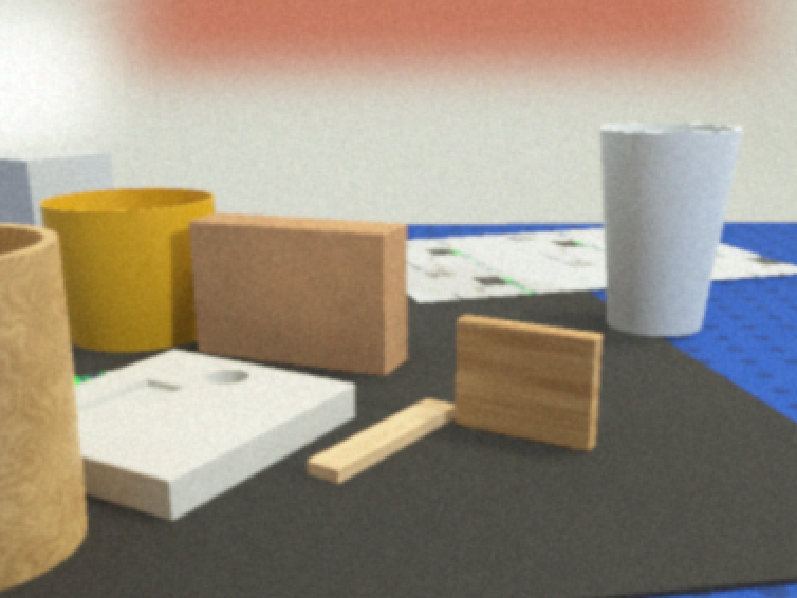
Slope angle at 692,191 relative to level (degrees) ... 84
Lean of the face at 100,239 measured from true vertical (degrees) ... 3
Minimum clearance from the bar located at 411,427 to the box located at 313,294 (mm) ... 51
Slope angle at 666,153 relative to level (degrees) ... 84
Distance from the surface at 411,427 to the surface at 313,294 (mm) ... 112
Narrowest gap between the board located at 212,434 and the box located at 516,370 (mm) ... 45
